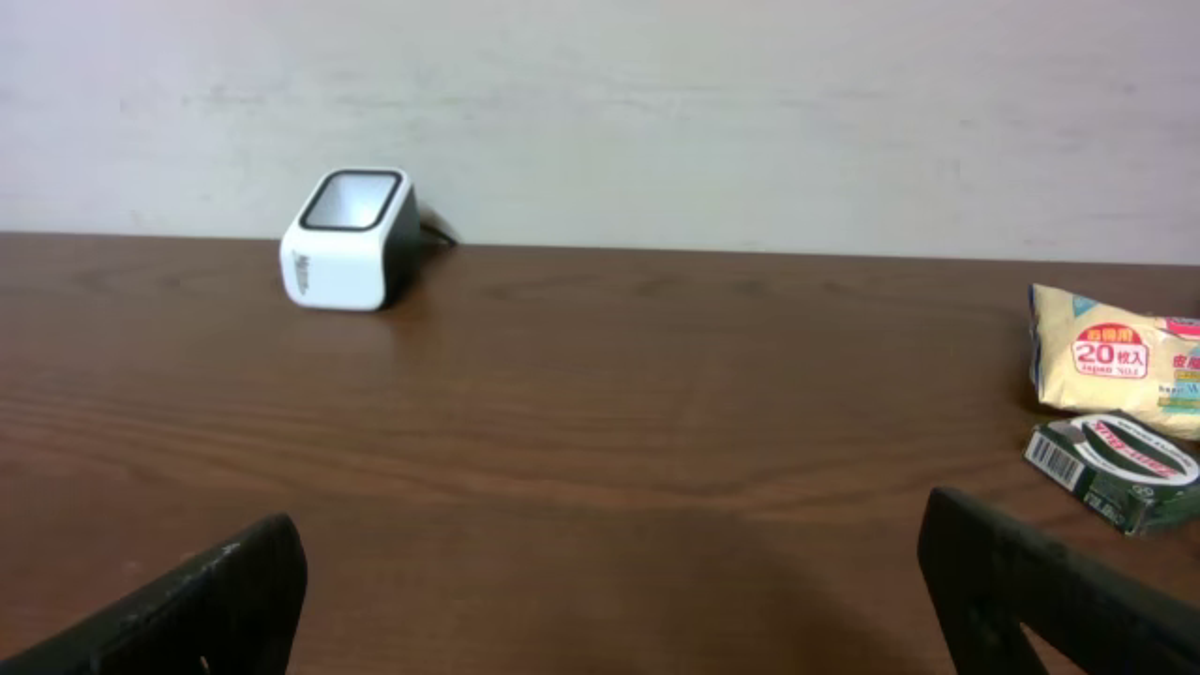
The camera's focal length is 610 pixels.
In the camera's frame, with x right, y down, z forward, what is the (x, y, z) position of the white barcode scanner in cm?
-19.4, -7.8, 48.4
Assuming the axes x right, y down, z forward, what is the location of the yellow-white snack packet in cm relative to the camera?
31.9, 1.3, 36.9
